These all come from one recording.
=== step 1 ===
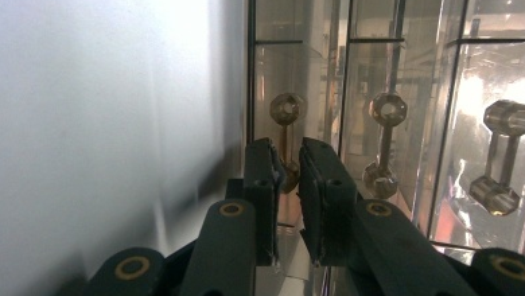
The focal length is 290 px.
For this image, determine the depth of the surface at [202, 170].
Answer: About 9.4 cm.
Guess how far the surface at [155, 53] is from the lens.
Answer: About 6.6 cm.
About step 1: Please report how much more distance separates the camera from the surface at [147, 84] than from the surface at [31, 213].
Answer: About 2.0 cm.
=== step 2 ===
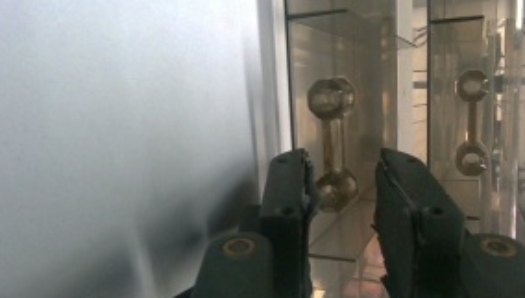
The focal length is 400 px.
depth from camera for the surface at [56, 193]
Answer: About 7.0 cm.
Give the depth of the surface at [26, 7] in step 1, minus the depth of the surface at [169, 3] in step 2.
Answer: -5.0 cm.
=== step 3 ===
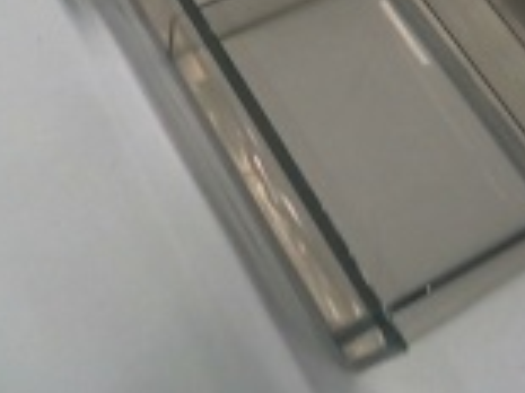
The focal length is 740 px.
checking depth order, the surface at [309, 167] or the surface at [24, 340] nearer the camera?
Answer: The surface at [24, 340].
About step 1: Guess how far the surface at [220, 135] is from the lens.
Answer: About 9.6 cm.
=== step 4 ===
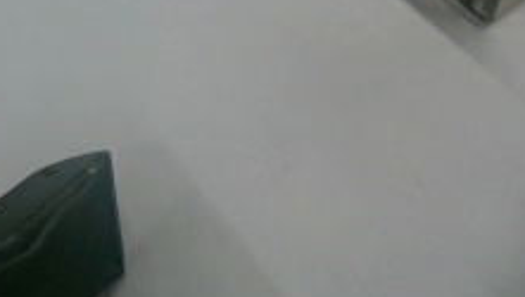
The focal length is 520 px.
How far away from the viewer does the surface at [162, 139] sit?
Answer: About 11.6 cm.
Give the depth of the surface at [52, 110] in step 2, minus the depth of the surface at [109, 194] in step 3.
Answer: -8.9 cm.
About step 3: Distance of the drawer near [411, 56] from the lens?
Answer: About 18.5 cm.
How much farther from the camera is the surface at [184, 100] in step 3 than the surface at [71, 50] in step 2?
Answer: 9.8 cm.
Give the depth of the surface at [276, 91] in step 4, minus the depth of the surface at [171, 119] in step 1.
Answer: 4.3 cm.
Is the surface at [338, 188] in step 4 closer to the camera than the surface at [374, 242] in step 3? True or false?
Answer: True.
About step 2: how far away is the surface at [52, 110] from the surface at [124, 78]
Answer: About 1.6 cm.
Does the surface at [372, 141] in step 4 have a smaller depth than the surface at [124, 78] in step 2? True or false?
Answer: False.
